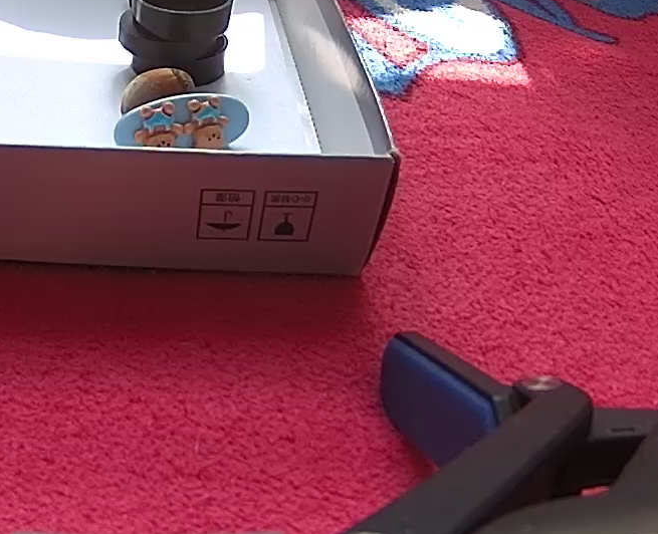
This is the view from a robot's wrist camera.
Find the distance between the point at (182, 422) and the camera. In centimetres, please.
approximately 14.4cm
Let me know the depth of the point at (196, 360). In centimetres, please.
approximately 15.8cm
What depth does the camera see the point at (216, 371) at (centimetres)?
approximately 15.6cm
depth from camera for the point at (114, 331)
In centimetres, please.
approximately 15.8cm
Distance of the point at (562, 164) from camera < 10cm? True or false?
false
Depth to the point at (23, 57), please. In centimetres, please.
approximately 23.7cm
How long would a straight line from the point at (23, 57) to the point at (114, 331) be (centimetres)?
approximately 13.1cm
